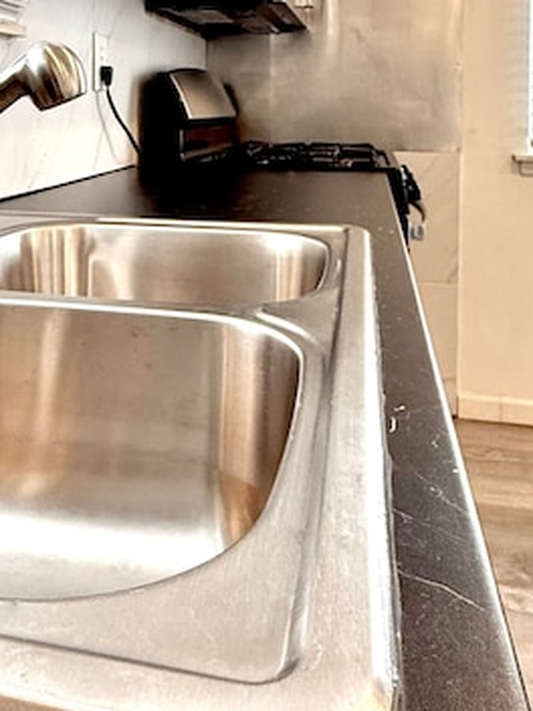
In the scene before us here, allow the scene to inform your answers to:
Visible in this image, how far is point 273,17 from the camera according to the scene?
2349 mm

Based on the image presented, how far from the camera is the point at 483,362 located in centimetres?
304

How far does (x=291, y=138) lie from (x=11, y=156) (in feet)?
5.67

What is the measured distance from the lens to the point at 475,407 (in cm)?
306

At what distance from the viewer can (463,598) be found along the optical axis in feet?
1.25

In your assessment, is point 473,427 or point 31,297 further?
point 473,427

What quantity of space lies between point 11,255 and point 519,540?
1.65 metres

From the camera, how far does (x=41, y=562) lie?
0.72 m

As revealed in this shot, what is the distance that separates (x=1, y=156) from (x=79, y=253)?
285mm

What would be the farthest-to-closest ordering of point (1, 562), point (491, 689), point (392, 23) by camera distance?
point (392, 23) > point (1, 562) > point (491, 689)

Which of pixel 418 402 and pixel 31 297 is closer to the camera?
pixel 418 402

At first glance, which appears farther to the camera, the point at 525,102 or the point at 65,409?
the point at 525,102

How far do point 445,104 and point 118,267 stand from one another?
1958mm

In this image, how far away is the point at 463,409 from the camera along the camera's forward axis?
121 inches

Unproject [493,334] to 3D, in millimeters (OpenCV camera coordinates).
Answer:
(803, -106, 3012)

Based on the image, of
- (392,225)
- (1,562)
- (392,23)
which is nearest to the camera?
(1,562)

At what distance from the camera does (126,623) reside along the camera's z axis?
1.09 feet

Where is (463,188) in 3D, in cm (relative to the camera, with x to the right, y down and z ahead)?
(70, -61, 289)

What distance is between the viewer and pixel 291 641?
327mm

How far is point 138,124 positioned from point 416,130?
3.84 feet

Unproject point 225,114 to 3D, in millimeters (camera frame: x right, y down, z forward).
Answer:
(-126, -751, 2373)

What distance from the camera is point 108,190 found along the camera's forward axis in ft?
5.14

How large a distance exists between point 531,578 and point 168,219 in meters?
1.35
